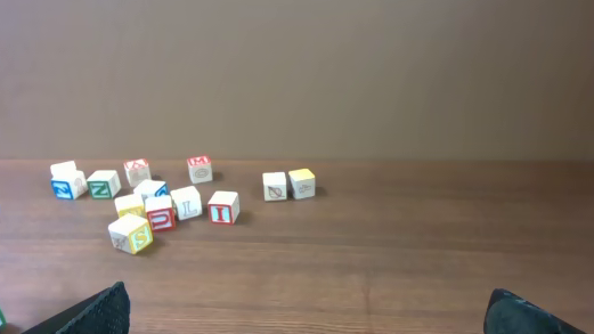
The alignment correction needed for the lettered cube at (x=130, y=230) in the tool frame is 19 cm to the left and 15 cm down.
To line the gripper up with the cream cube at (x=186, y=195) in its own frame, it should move 15 cm to the left and 15 cm down.
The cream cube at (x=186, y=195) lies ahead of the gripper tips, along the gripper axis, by 33 cm.
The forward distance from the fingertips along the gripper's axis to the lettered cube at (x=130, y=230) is 26 cm.
